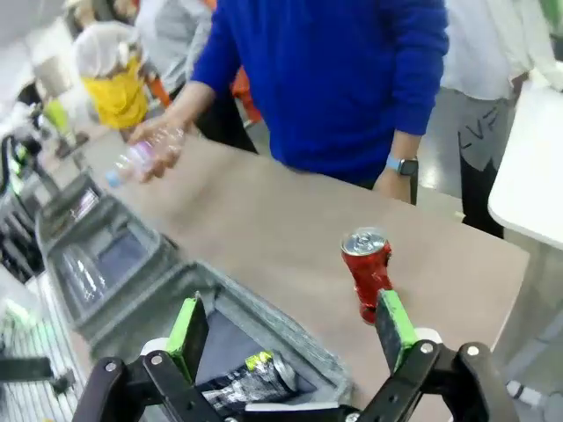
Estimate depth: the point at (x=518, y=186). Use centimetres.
About 48cm.
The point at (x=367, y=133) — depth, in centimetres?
About 58cm.
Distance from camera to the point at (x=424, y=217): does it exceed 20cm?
Yes.
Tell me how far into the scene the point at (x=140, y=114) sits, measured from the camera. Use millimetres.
About 2301mm.
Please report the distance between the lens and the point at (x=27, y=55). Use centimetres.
About 349cm.
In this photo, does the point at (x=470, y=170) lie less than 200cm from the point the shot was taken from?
Yes.
